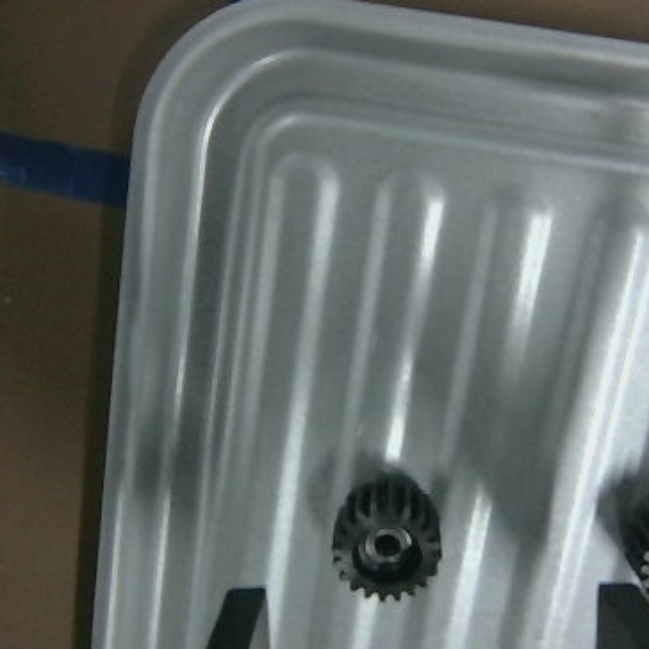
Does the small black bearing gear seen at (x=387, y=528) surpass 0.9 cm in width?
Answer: Yep.
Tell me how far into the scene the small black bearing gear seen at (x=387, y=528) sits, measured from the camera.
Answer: 0.159 m.
